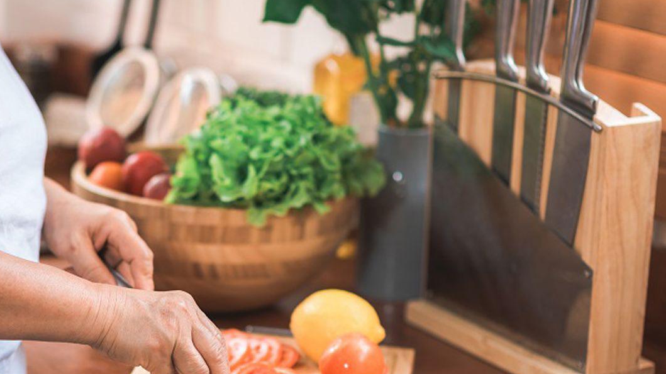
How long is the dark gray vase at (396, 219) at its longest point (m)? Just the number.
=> 0.18
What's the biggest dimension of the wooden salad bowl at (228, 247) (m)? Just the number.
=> 0.27
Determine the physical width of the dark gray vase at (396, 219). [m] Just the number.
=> 0.07
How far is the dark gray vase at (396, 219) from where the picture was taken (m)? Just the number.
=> 1.59
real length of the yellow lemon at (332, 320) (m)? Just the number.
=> 0.08
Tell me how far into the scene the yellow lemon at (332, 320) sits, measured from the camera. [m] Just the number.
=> 1.37
